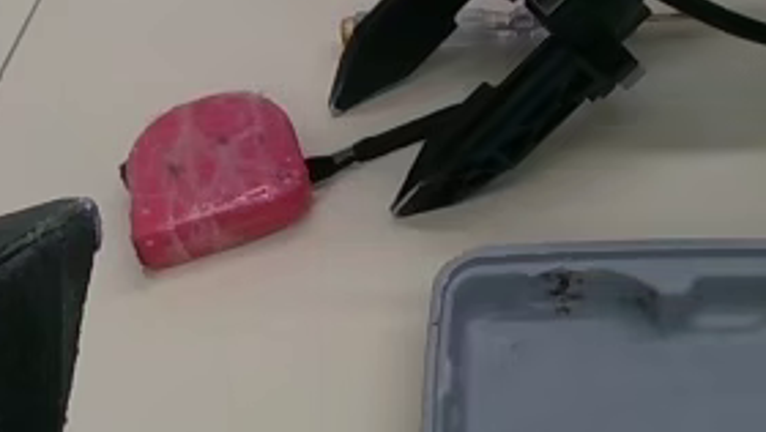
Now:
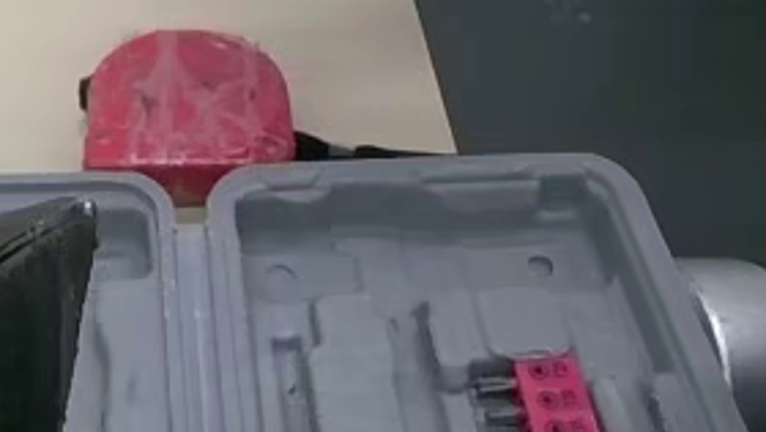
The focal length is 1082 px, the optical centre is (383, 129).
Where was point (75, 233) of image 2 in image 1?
on the gripper
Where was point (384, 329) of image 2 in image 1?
out of view
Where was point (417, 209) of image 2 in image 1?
out of view
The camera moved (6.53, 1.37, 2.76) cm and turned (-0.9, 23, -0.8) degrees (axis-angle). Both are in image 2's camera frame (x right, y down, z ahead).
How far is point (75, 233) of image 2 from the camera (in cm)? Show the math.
Match in image 1: it moves with the camera, so can't triangulate
Estimated depth ≈ 9.3 cm
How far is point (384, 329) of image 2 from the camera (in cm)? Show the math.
Match in image 1: out of view, so can't triangulate
Estimated depth ≈ 26.3 cm
